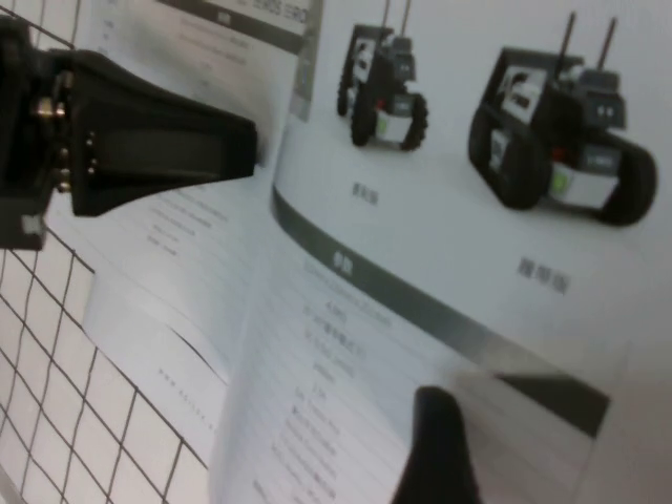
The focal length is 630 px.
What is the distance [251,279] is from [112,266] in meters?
0.119

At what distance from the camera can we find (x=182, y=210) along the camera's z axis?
0.966 ft

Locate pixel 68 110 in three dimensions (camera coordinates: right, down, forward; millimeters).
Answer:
(-93, -55, 226)

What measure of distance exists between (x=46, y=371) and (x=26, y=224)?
0.252 m

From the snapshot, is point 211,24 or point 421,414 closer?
point 421,414

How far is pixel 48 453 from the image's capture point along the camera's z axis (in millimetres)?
431

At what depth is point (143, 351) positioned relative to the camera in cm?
32.9

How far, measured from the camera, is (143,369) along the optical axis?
33.1cm

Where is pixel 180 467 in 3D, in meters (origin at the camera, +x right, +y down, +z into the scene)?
(-0.075, 0.099, 0.314)

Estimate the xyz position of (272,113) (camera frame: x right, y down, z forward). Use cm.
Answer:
(-2.4, -6.0, 25.3)

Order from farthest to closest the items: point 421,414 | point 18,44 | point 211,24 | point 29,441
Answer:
point 29,441, point 211,24, point 18,44, point 421,414

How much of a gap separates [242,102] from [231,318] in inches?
3.63

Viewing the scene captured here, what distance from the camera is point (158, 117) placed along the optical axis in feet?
0.760

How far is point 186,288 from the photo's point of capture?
29.8 centimetres

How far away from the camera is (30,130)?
225mm

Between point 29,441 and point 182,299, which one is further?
point 29,441

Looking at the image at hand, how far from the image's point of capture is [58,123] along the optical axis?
22.7cm

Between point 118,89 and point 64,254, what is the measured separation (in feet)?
0.628

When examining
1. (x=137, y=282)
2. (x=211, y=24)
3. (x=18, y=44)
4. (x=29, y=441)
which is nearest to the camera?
(x=18, y=44)

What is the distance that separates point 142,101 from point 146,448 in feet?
0.630

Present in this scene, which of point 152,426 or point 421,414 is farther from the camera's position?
point 152,426

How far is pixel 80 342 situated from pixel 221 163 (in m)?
0.199

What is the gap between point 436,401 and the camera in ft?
0.362
